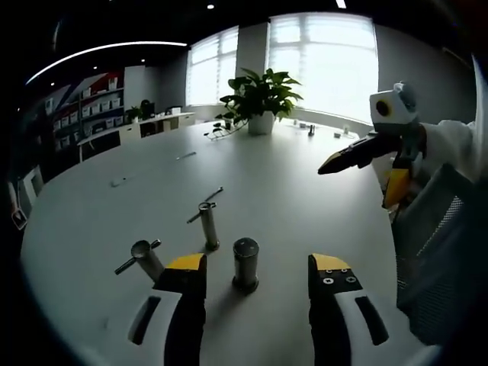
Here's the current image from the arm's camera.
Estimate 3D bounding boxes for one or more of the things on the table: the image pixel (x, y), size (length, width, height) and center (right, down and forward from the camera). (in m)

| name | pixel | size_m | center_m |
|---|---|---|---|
| metal cylinder | [245, 250] | [0.020, 0.019, 0.065] | [0.000, 0.079, 0.127] |
| metal cylinder | [212, 243] | [0.015, 0.010, 0.065] | [-0.039, 0.053, 0.175] |

